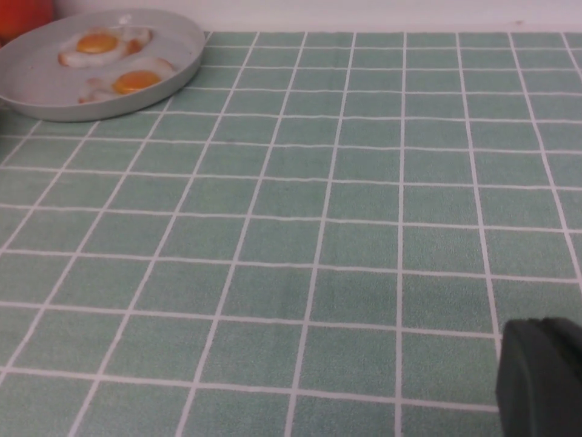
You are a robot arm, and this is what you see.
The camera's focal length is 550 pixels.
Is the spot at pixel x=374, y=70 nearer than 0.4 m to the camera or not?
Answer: no
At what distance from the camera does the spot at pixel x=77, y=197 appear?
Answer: about 0.385 m
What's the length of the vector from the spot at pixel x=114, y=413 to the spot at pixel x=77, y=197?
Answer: about 0.175 m
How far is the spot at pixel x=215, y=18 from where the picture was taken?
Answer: about 0.569 m
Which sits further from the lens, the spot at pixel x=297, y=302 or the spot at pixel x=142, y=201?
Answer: the spot at pixel x=142, y=201
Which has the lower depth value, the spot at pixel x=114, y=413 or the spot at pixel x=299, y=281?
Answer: the spot at pixel x=114, y=413
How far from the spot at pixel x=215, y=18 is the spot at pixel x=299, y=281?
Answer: about 0.361 m
